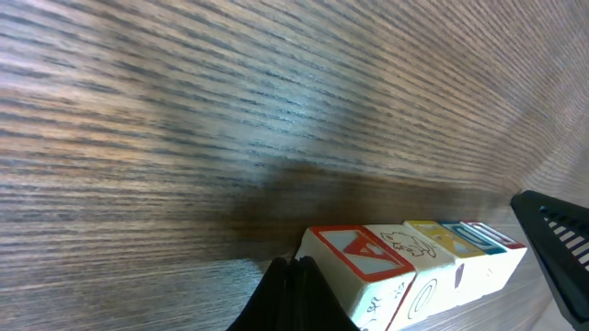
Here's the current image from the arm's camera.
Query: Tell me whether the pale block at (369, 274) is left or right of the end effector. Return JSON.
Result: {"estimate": "right"}
